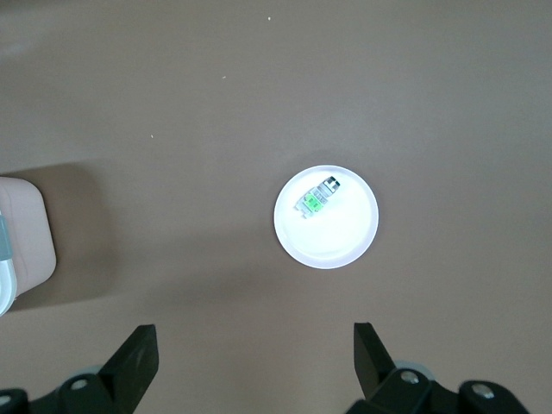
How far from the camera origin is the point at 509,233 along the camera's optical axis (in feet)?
1.960

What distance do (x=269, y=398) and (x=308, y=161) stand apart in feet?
1.486

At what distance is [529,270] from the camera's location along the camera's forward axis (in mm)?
601

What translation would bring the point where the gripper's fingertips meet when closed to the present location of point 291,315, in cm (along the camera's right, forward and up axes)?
(3.7, 45.6, -13.9)

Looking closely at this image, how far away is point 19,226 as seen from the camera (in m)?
0.523

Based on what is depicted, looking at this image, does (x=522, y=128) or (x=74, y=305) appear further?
(x=74, y=305)

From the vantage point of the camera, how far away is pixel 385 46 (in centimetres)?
57.8

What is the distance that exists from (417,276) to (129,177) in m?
0.556

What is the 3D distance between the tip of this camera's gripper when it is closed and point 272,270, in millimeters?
454

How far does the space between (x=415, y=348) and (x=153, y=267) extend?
20.15 inches

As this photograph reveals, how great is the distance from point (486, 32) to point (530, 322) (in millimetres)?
526

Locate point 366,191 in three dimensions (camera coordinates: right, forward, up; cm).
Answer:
(15.7, 58.8, 2.9)

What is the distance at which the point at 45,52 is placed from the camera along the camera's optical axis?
1.949ft

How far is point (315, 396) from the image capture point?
0.631 m

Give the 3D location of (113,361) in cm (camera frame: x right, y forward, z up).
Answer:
(-5.9, 11.8, -5.5)

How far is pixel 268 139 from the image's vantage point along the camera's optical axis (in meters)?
0.596

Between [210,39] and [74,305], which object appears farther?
[74,305]

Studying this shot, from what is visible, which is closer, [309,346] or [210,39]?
[210,39]

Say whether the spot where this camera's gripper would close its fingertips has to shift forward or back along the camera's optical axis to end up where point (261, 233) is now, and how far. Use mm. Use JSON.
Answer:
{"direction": "forward", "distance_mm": 446}

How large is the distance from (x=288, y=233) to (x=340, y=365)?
270mm

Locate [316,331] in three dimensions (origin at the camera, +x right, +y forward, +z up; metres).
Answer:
(0.071, 0.621, -0.230)

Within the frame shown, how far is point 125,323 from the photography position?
630mm

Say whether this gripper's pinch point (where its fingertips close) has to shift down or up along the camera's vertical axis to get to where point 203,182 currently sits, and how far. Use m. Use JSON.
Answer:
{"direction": "up", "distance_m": 0.107}

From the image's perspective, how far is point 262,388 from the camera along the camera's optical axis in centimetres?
63.2

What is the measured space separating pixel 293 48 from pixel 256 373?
600 mm
